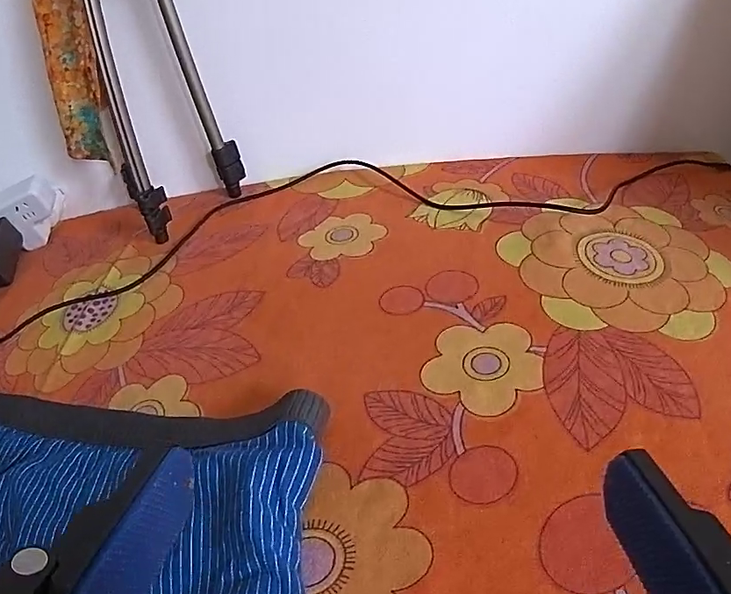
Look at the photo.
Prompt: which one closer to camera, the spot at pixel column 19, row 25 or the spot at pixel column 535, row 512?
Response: In the comparison between the spot at pixel column 19, row 25 and the spot at pixel column 535, row 512, the closer to the camera is the spot at pixel column 535, row 512.

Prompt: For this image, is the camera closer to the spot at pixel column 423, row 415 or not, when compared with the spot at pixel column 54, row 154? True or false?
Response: True

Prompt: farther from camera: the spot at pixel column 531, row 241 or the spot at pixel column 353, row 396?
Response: Of the spot at pixel column 531, row 241 and the spot at pixel column 353, row 396, the more remote from the camera is the spot at pixel column 531, row 241.

